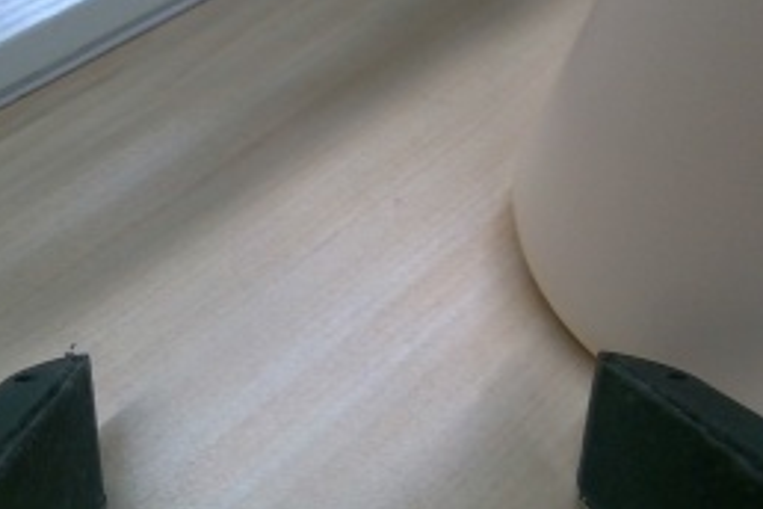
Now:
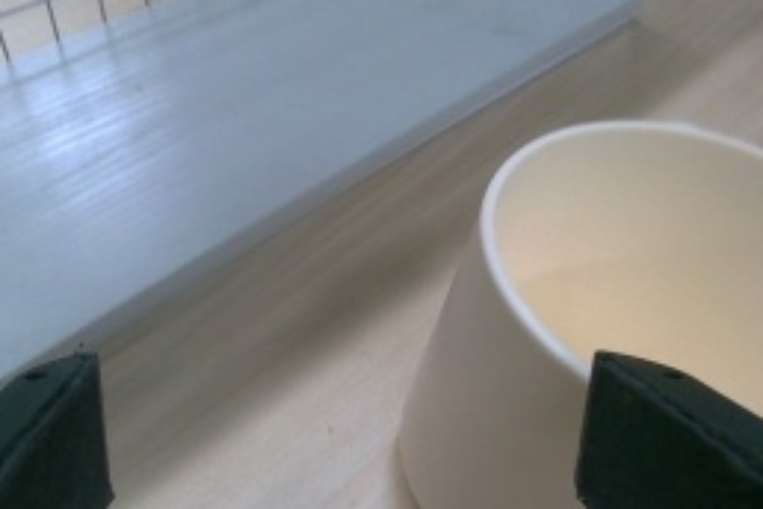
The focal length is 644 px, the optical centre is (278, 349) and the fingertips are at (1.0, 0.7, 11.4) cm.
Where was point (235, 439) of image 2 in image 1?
[253, 214]
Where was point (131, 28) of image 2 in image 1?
out of view
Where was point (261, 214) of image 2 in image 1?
out of view
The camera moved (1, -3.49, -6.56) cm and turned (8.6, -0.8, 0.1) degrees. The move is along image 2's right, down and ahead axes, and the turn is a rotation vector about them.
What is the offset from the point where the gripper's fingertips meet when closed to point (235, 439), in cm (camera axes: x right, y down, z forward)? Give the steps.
In image 1: (253, 214)
Lens distortion: small
Corrected for the turn = (253, 214) rotated by (-8.6, 0.8, -0.1) degrees = (262, 313)
Shift in y = 313 - 439 = -126 px
Pixels from centre = 313 - 349 = -36 px
Depth = (focal length × move down - pixels from centre × move ahead) / shift = (644 × (-3.49) - (-36) × (-6.56)) / (-126) = (-2247.56 - 236.16) / (-126) = -2483.72 / (-126) = 19.7 cm
Right of the camera = (x - centre x) × depth / focal length = (235 - 278) × 19.7 / 644 = -1.3 cm
Down from the camera = (y - centre y) × depth / focal length = (439 - 349) × 19.7 / 644 = 2.8 cm
From the fingertips = (right, down, depth) - fingertips = (-1.3, 2.8, 19.7) - (1.0, 0.7, 11.4) = (-2.3, 2.1, 8.3) cm
Between the fingers? no
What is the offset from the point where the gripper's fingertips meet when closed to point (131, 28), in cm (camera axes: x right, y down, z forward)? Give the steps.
In image 1: out of view, so can't triangulate
Estimated depth ≈ 30.5 cm
Right of the camera ≈ -7.0 cm
Down from the camera ≈ -15.4 cm
From the fingertips = (right, down, depth) - fingertips = (-7.0, -15.4, 30.5) - (1.0, 0.7, 11.4) = (-8.0, -16.1, 19.1) cm
Between the fingers? no
